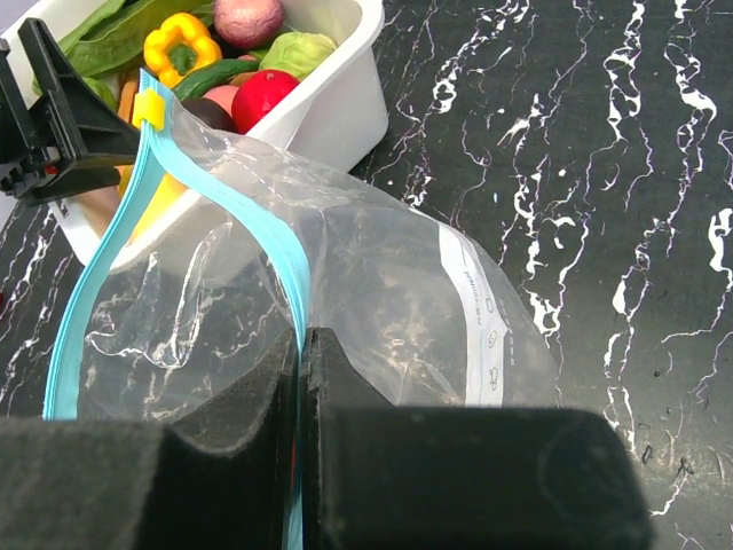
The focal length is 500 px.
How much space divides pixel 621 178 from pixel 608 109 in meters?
0.07

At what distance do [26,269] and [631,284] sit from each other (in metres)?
0.68

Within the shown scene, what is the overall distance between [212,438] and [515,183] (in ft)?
1.41

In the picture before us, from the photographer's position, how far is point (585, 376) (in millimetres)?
380

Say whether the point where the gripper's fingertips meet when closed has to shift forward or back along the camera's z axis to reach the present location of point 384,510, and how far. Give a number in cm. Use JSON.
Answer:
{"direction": "back", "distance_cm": 11.5}

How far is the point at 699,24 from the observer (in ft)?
1.52

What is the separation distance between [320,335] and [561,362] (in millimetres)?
308

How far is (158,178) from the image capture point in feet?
0.59

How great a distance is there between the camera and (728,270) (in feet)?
1.25

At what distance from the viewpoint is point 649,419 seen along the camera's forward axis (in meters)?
0.36

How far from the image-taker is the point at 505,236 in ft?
1.44

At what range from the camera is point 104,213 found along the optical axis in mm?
428

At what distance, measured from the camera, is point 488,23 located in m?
0.54

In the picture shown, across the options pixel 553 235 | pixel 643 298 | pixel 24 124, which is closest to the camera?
pixel 24 124

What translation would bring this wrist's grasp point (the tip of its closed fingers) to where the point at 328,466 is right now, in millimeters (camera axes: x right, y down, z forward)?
(16, -3, -109)

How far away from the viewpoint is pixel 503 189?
45.8cm

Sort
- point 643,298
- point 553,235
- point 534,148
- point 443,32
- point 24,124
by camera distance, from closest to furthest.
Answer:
point 24,124 → point 643,298 → point 553,235 → point 534,148 → point 443,32

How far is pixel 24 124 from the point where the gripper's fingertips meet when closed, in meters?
0.29

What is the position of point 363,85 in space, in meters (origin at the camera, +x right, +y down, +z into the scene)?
(-0.003, -0.163, 0.430)

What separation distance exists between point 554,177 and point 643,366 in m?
0.17

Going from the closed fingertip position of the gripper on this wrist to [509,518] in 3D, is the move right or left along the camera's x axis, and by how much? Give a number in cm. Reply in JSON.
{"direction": "right", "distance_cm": 2.8}

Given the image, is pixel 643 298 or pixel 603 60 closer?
pixel 643 298

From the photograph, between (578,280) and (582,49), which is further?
(582,49)

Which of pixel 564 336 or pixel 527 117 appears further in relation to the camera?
pixel 527 117

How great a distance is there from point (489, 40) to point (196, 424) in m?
0.55

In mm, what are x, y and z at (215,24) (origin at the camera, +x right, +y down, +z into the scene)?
(-162, -269, 522)

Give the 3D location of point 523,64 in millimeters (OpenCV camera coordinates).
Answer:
(154, -207, 502)
